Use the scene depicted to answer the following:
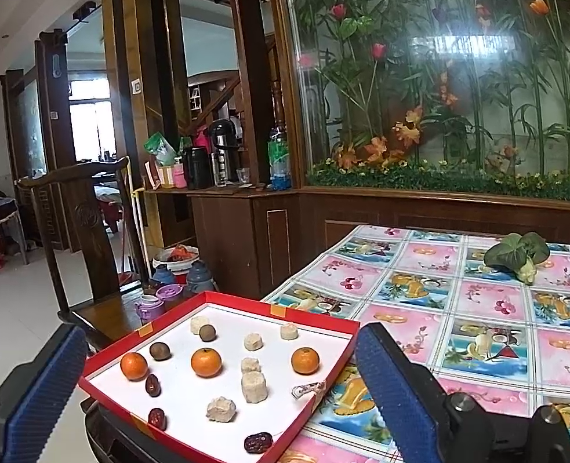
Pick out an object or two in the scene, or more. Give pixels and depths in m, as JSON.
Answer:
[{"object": "table", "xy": [514, 324], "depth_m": 0.464}, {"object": "red tray", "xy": [278, 454], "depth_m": 0.277}, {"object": "green leafy vegetable", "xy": [516, 254], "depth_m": 0.599}]

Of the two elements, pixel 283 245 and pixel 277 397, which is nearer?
pixel 277 397

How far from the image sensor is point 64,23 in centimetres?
270.7

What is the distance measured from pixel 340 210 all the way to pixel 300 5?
108.1 centimetres

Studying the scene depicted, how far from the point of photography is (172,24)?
7.166 feet

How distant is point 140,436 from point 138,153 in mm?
2225

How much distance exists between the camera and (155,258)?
7.207 ft

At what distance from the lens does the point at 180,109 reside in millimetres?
2345

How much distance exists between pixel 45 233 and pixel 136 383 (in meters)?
0.941

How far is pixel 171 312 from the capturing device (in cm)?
50.6

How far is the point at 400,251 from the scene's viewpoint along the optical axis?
31.60 inches

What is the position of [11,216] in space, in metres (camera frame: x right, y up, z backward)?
(-2.829, 0.161, -2.934)

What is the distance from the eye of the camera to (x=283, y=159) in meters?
1.787

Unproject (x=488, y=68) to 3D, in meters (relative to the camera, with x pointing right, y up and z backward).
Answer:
(0.934, 0.698, -1.274)

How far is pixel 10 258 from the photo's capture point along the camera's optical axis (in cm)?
322.4

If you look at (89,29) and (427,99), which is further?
(89,29)

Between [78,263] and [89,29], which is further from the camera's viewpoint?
[89,29]

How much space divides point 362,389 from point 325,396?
4.4 cm
